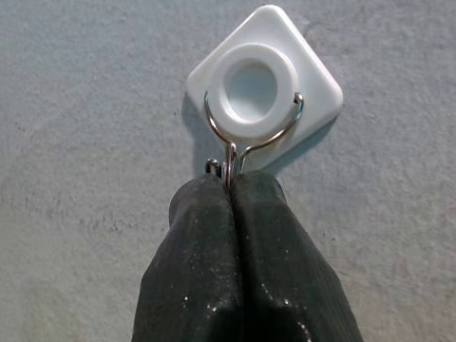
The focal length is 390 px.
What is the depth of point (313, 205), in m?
0.117
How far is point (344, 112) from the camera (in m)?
0.109
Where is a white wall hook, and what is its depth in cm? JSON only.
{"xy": [265, 64], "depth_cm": 11.4}
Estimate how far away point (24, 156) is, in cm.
19.7
